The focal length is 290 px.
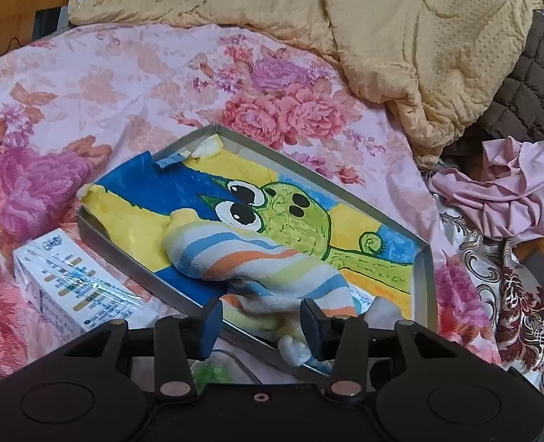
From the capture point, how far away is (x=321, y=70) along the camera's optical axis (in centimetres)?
59.9

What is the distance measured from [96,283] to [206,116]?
322mm

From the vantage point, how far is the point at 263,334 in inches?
7.45

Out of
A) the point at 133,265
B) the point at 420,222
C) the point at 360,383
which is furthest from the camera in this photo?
the point at 420,222

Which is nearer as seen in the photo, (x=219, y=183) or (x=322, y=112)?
(x=219, y=183)

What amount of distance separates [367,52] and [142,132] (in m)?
0.544

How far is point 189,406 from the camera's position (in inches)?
2.02

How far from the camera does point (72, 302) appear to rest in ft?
0.491

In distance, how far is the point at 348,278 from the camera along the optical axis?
0.312 metres

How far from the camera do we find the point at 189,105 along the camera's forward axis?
0.408 meters

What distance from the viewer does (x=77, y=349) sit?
69 millimetres

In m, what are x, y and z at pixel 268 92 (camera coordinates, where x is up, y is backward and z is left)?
(0.248, -0.525, 0.005)

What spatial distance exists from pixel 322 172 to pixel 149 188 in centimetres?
27.9

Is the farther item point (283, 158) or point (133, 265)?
point (283, 158)

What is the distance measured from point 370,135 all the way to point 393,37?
1.228 ft

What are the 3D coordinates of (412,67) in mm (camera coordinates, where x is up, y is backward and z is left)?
(419, -642, -380)

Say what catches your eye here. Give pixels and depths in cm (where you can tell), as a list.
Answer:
- pink garment (510, 188)
- tray (427, 278): 33.1 cm

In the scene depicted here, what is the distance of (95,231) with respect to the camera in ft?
0.648
